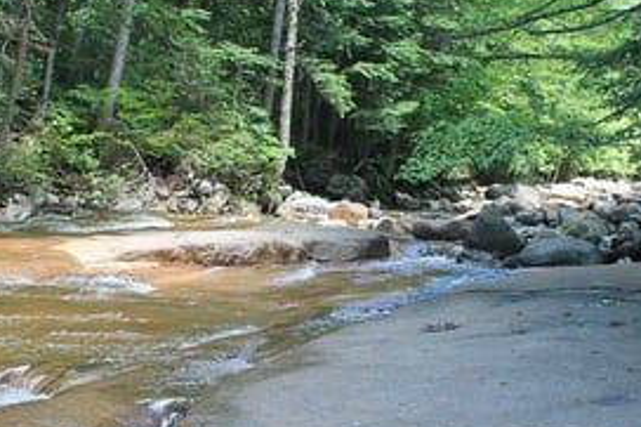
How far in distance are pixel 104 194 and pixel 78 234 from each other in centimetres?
675

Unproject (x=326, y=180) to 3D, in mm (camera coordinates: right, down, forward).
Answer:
(152, -999, 25902)

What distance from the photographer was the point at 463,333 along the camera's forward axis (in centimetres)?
553

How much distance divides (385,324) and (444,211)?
18.0 m

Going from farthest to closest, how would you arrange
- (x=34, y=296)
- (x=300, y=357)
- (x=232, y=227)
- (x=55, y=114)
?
(x=55, y=114) → (x=232, y=227) → (x=34, y=296) → (x=300, y=357)

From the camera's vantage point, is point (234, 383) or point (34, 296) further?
point (34, 296)

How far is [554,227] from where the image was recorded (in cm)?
1767

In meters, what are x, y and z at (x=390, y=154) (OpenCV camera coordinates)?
(2.19, -1.88, 27.42)

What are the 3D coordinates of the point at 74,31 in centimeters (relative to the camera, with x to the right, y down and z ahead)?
(-645, -474, 2200)

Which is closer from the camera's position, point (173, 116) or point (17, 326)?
point (17, 326)

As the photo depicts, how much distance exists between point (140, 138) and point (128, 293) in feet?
40.6

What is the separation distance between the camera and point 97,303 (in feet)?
23.7

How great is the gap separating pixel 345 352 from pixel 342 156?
896 inches

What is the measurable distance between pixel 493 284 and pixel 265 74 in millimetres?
16962

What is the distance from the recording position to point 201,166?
2000 cm

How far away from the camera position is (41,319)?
6436 mm

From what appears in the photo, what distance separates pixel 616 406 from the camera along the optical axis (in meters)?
3.92

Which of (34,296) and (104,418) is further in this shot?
(34,296)

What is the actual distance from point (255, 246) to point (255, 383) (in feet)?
19.5

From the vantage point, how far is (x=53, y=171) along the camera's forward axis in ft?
59.8

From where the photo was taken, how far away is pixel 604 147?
724cm

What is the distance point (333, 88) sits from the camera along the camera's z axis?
879 inches

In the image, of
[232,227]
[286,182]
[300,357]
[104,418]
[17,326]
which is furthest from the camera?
[286,182]
